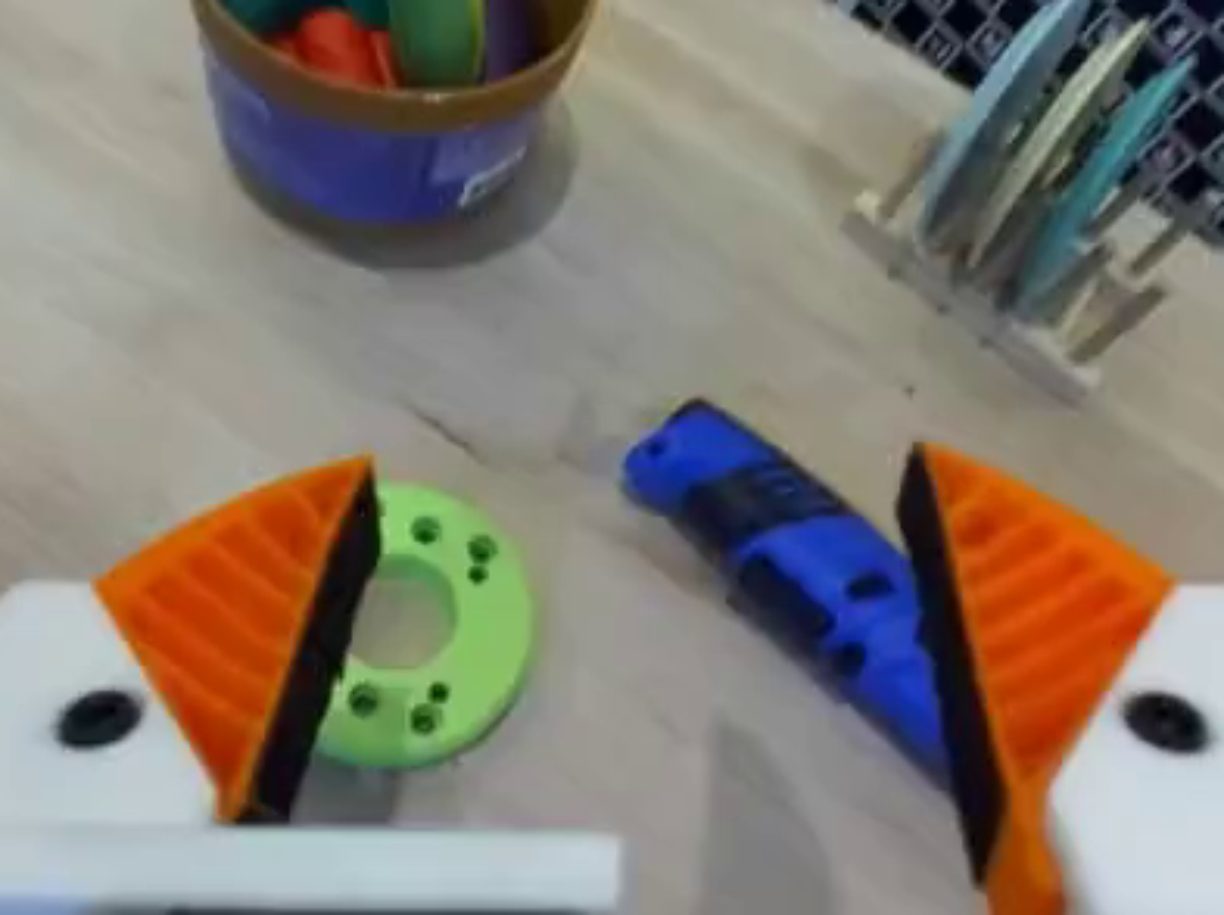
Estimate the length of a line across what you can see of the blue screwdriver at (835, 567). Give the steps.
Actual size ≈ 4.9 cm
Endpoints: (777, 634), (872, 527)
Size in pixels = √((872 − 777)² + (634 − 527)²) = 143 px
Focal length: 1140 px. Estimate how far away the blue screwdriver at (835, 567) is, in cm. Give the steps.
Depth = focal length × actual size / size in pixels = 1140 × 4.9 / 143 = 39.1 cm
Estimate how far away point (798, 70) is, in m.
0.543
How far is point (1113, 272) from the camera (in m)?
0.514
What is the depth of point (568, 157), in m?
0.481
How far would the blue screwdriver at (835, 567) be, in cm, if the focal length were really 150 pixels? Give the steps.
Depth = focal length × actual size / size in pixels = 150 × 4.9 / 143 = 5.1 cm
